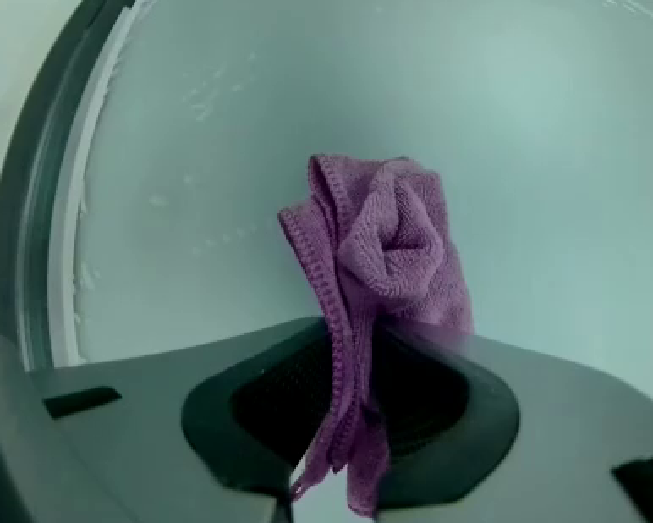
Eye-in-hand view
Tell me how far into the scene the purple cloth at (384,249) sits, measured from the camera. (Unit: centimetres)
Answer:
10.5 centimeters
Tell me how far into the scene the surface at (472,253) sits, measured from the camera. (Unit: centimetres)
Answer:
11.0 centimeters
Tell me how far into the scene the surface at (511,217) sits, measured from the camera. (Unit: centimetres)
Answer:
10.3 centimeters
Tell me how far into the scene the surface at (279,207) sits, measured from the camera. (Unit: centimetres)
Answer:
14.4 centimeters
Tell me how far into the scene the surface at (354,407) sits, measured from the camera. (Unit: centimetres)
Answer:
11.3 centimeters
